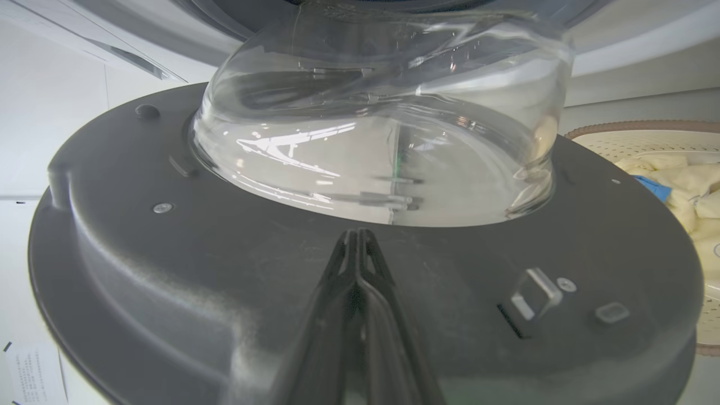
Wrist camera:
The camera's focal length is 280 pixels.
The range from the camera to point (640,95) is 31.9cm.
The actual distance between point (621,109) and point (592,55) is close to 17.8cm.
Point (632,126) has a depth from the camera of 35.6cm.
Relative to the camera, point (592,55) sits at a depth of 27.9cm.
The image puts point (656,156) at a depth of 34.5cm.
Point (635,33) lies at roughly 22.3cm from the camera.
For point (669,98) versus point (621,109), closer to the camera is point (669,98).
